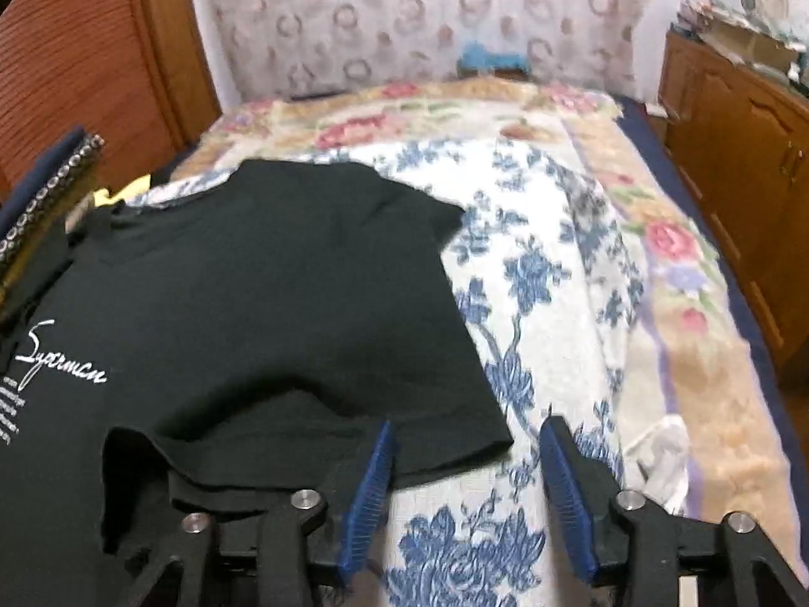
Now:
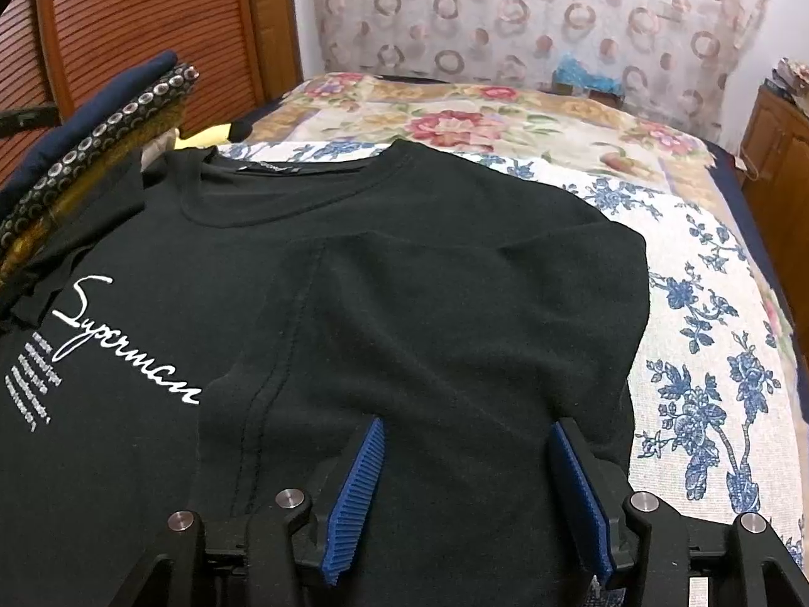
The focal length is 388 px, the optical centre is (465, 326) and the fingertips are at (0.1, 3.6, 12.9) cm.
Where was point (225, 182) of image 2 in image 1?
[129, 227]
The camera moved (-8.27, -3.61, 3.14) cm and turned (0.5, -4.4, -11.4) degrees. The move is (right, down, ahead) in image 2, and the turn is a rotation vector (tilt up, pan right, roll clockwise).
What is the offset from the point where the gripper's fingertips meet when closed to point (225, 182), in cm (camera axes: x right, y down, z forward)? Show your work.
Same point in image 1: (129, 227)
Lens distortion: too large to triangulate
Estimated depth: about 23.4 cm
Right of the camera: about -17.8 cm
Down from the camera: about -10.7 cm
Offset = (right, down, depth) - fingertips = (-17.8, -10.7, 23.4) - (0.1, 3.6, 12.9) = (-17.9, -14.3, 10.5) cm
Would the fingertips close on that exact spot? no
